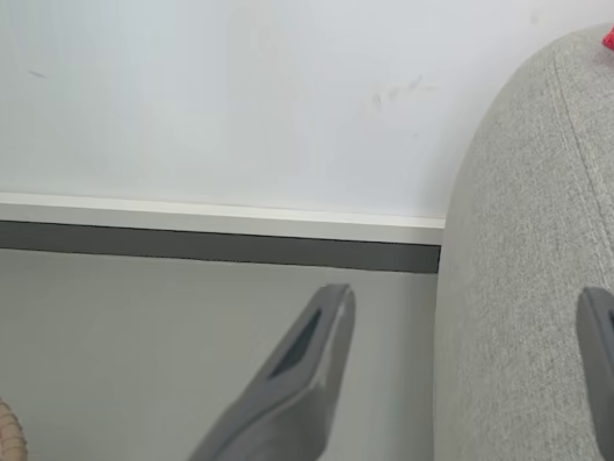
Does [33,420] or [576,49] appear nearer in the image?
[576,49]

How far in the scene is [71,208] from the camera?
1.970ft

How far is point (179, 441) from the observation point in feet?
1.571

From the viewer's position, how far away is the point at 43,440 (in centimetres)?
49.0

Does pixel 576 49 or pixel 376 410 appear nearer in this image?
pixel 576 49

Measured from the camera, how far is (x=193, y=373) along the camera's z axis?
527mm

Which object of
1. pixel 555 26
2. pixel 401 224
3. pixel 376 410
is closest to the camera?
pixel 555 26

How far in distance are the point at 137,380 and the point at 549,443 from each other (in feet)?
1.457

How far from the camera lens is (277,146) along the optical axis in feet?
1.739

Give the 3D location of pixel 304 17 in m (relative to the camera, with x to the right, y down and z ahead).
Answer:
(-0.001, -0.159, 0.449)

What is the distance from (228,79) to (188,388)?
0.259 meters

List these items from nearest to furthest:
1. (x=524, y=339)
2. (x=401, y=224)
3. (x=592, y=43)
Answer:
(x=524, y=339) → (x=592, y=43) → (x=401, y=224)

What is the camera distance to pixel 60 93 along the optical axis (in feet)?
1.753

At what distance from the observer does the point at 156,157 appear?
561 millimetres

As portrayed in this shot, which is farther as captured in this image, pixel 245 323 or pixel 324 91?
pixel 245 323

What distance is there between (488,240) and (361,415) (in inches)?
11.66

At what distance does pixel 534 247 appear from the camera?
0.623 feet

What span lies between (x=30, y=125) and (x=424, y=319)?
0.383 metres

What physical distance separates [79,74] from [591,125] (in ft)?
1.417

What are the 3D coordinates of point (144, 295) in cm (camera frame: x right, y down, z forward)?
(-15.1, 6.4, 59.8)

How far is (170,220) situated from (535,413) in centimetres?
48.4

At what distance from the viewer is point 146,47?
49.2cm

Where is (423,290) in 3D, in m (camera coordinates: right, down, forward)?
(0.115, 0.062, 0.576)
